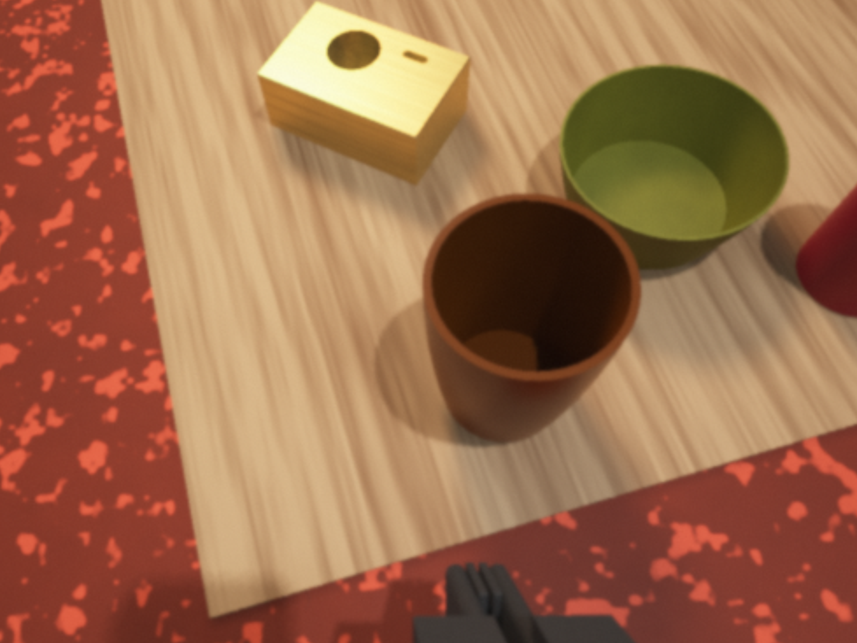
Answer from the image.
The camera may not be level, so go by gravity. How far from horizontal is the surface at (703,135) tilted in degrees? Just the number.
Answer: 73
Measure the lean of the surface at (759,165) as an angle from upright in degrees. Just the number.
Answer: 15
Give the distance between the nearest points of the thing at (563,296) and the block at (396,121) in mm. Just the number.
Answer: 67
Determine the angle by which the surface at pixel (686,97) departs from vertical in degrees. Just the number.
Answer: 14
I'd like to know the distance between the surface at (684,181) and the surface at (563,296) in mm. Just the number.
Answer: 94
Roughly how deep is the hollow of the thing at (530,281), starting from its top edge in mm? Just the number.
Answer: 68
